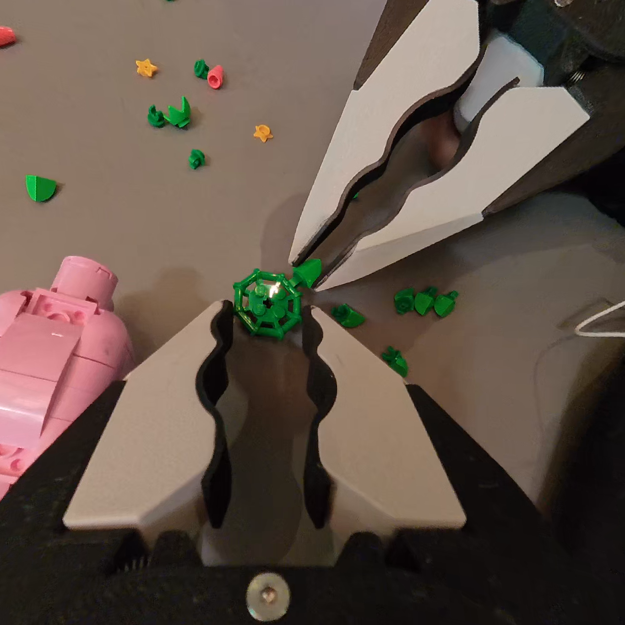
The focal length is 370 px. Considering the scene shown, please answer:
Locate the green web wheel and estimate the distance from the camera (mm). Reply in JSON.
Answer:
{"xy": [267, 303], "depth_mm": 144}

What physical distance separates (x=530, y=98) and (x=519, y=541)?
0.13 m

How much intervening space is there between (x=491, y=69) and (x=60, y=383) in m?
0.18

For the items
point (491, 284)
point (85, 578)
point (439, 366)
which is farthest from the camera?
point (491, 284)

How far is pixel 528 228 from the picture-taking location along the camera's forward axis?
246mm

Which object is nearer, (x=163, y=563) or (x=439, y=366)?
(x=163, y=563)

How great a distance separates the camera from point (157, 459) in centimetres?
6.9

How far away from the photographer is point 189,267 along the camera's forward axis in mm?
160

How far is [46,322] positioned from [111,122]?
127 mm

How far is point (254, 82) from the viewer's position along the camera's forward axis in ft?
0.70

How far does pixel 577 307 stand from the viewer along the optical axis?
0.769 feet

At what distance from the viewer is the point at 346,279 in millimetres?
151

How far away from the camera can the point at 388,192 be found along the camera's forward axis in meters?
0.22

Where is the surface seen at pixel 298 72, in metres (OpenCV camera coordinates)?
(-0.010, -0.137, 0.228)

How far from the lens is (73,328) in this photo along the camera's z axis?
0.09m

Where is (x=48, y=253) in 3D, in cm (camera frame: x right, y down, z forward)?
(-10.7, -2.3, 14.1)

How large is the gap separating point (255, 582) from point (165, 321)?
0.387 feet
